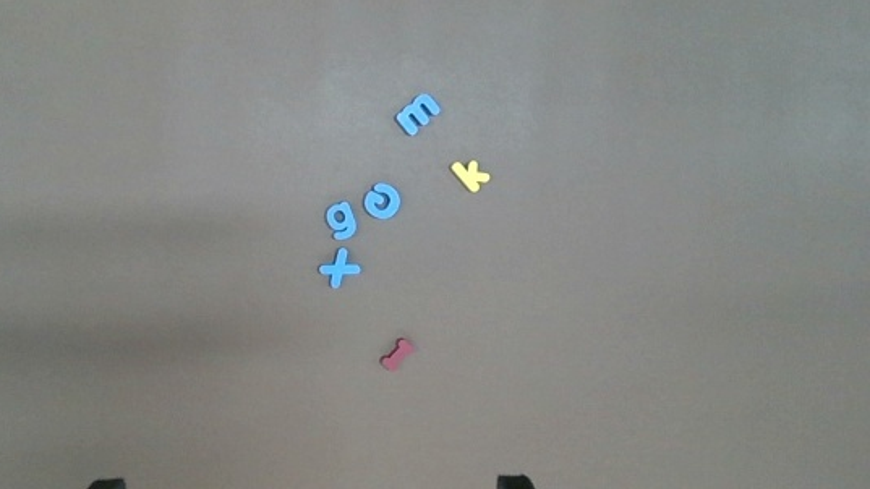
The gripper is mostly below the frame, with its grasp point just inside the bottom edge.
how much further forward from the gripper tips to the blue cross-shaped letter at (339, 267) around 421 millimeters
